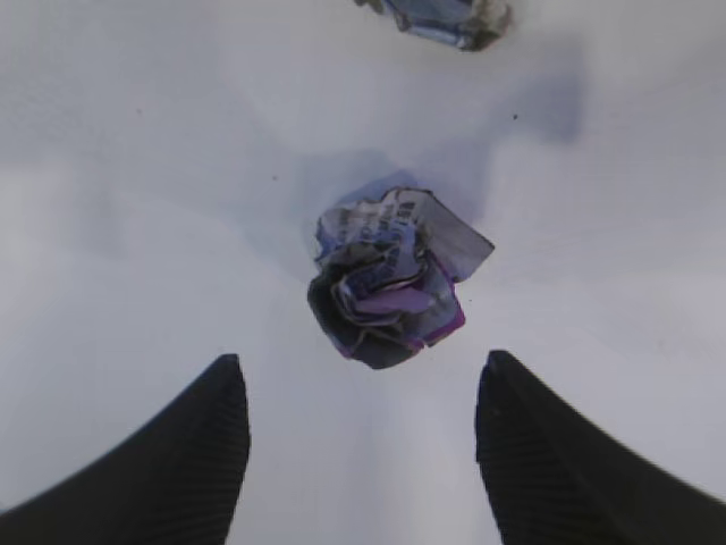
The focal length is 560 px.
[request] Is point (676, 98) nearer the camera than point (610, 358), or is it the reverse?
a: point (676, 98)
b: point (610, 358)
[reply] a
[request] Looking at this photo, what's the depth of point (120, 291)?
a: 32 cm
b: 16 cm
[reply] b
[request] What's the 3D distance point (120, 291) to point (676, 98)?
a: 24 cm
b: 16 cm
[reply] b
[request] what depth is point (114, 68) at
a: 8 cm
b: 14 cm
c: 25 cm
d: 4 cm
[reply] b
